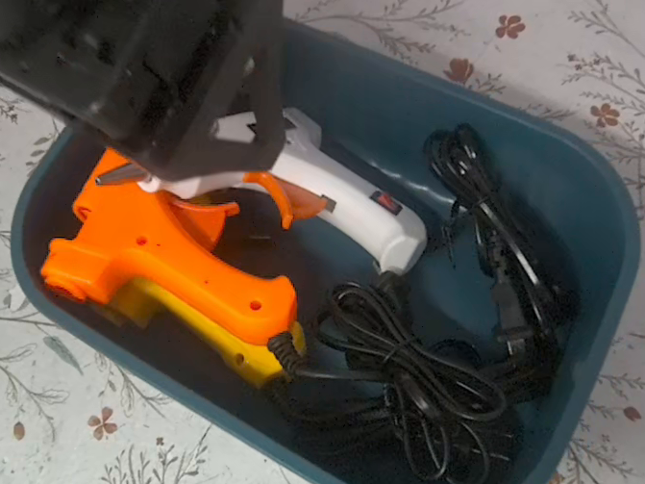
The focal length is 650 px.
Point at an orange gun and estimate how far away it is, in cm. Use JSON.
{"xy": [137, 261], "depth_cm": 28.4}
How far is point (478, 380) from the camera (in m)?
0.271
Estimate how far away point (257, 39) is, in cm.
19.1
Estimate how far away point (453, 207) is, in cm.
31.5
